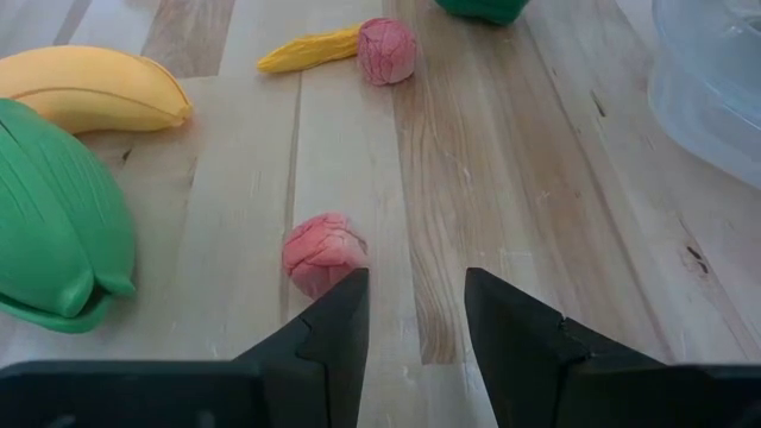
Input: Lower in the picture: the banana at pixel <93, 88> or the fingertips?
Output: In the picture, the fingertips appear lower than the banana at pixel <93, 88>.
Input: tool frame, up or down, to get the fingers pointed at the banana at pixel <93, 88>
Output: Go up.
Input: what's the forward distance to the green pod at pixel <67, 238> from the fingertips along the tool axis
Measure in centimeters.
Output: That'd be 0.7 centimeters.
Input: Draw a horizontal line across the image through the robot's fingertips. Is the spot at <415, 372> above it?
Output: No.
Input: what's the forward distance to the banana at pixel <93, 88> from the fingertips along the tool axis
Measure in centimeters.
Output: That'd be 6.8 centimeters.
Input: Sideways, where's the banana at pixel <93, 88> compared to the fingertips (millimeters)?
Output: Approximately 128 millimeters left.
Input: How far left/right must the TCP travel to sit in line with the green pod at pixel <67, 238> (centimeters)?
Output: Roughly 10.3 centimeters left.
